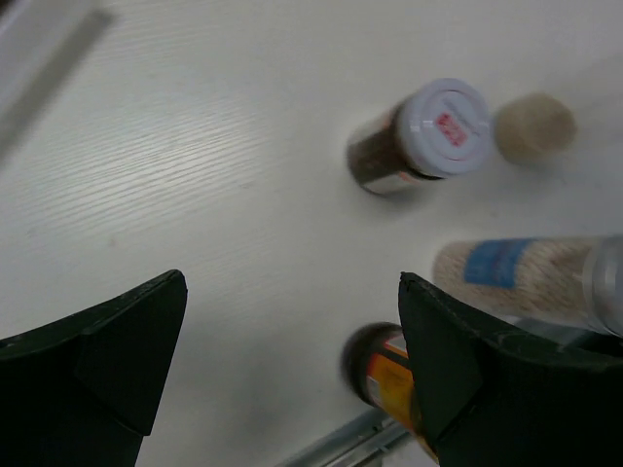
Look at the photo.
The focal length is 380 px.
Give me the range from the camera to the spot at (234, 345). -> About 11.1 in.
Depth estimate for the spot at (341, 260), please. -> It's roughly 12.3 in from the lens.
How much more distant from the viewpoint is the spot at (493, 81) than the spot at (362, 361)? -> It's 3.4 in deeper.
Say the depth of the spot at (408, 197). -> Around 13.2 in.
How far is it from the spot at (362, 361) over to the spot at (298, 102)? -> roughly 8.1 in
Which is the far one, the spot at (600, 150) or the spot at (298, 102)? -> Probably the spot at (600, 150).
